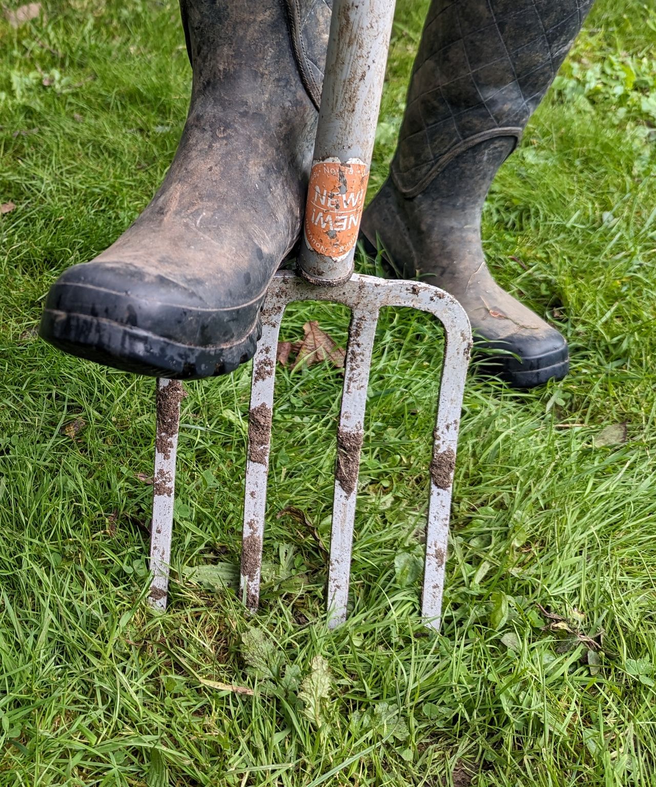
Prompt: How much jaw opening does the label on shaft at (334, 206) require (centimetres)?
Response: About 3.4 cm

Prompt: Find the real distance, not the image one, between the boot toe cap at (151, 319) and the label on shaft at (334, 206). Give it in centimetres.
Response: About 15.1 cm

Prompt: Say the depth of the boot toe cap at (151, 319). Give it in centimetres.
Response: About 60.7 cm

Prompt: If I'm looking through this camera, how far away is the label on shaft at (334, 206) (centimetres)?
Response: About 69.6 cm

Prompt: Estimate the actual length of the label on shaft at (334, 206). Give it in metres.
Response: About 0.056 m

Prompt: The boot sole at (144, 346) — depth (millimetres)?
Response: About 606 mm

